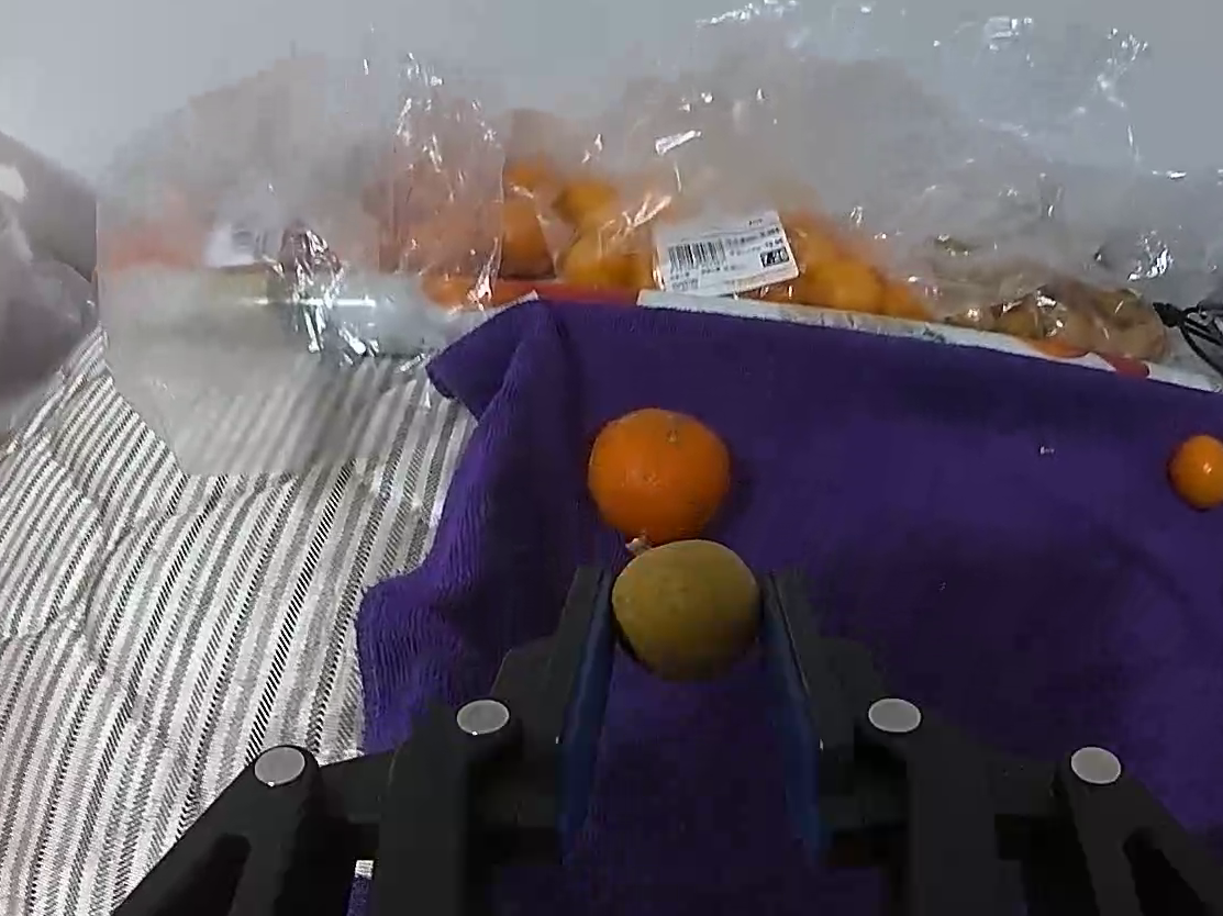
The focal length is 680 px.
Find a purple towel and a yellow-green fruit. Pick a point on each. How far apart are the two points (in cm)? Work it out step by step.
Purple towel: at (979, 518), depth: about 21.6 cm
Yellow-green fruit: at (686, 598), depth: about 10.9 cm
Gap across the image: about 10.1 cm
Depth gap = 21.6 - 10.9 = 10.7 cm
Straight-line distance = sqrt(gap across the image^2 + depth gap^2) = sqrt(10.1^2 + 10.7^2) = 14.7 cm
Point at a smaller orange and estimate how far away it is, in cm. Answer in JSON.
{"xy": [1204, 475], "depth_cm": 22.4}
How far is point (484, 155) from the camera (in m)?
0.251
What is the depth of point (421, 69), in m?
0.257
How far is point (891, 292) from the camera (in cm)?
28.4
